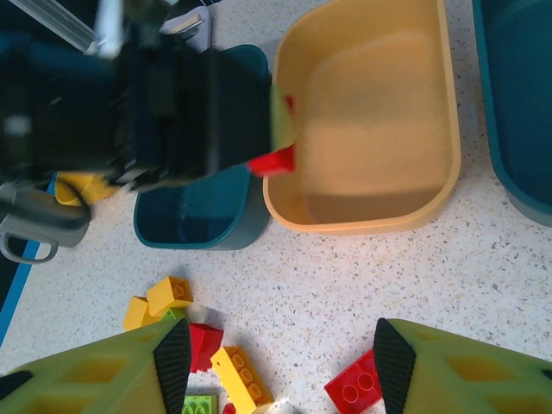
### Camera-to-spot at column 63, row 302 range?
53.1 centimetres

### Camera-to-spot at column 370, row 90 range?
36.0 centimetres

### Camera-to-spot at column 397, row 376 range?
7.8 centimetres

